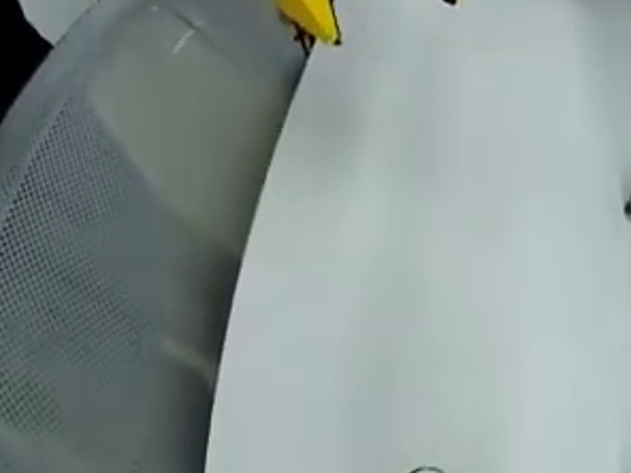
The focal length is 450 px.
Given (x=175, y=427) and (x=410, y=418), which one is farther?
(x=175, y=427)

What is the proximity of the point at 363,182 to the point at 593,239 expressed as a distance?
0.166 metres

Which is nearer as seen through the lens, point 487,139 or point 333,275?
point 333,275

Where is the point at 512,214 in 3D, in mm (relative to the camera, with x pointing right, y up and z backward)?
(130, 18, -282)

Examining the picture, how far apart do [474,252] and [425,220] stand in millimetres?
40

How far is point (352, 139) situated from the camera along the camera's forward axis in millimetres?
348

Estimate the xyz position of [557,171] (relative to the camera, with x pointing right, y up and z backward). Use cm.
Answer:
(17.0, 5.2, -28.9)

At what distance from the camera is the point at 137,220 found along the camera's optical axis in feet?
1.085

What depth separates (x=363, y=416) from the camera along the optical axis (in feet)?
0.801

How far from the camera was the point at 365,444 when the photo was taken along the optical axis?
0.774ft

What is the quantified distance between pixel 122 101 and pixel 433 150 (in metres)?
0.238

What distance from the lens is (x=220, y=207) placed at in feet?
1.254

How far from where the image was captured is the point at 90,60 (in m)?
0.281

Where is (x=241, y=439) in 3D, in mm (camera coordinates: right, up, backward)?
(-50, -122, -257)

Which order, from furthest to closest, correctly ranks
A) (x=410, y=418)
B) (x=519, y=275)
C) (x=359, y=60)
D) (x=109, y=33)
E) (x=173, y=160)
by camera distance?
(x=359, y=60), (x=173, y=160), (x=109, y=33), (x=519, y=275), (x=410, y=418)

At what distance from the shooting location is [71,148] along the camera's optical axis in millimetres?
280

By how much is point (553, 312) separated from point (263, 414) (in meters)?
0.190

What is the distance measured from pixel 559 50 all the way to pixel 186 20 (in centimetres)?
32.9

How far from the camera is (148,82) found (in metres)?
0.328

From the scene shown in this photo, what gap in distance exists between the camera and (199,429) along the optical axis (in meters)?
0.286

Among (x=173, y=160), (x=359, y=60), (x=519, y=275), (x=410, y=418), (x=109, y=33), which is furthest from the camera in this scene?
(x=359, y=60)

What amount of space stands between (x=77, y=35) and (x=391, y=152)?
0.830 feet
